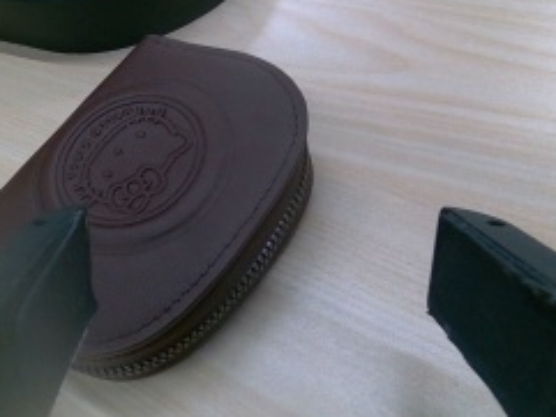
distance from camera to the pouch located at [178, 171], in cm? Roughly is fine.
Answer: Approx. 14 cm
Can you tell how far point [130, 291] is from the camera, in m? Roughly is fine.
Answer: Approx. 0.13 m
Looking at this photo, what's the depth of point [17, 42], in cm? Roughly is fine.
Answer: Approx. 24 cm
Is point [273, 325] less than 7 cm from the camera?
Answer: Nope
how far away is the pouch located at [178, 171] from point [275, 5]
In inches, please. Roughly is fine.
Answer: Approx. 5 in
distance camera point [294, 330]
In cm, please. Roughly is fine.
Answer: Approx. 15 cm
